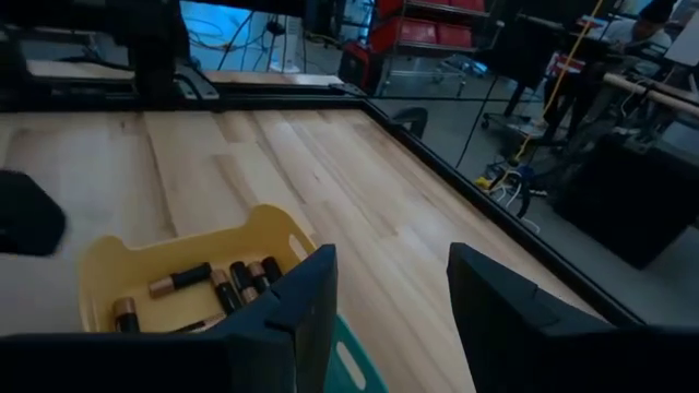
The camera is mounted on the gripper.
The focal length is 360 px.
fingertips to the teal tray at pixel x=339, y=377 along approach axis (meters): 0.088
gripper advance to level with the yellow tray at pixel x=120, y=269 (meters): 0.132
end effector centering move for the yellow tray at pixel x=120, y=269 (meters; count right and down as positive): (-0.182, 0.085)
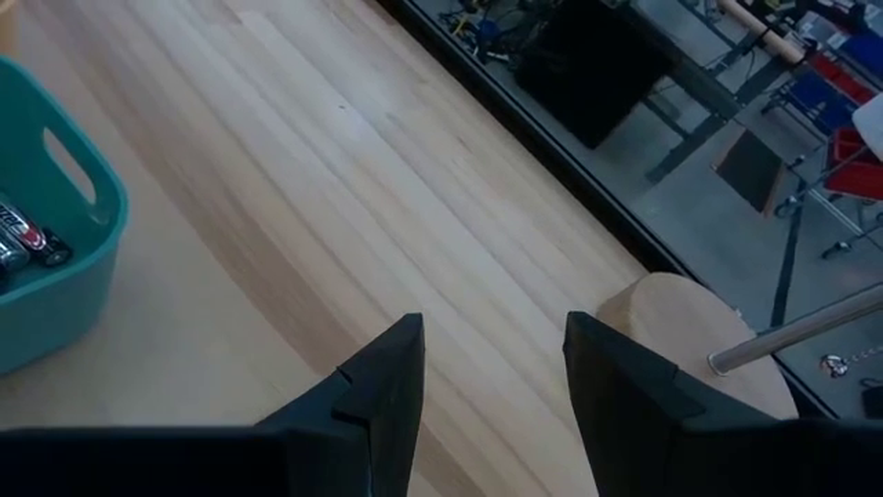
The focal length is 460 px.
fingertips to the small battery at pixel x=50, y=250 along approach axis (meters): 0.066
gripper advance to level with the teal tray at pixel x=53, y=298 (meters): 0.020
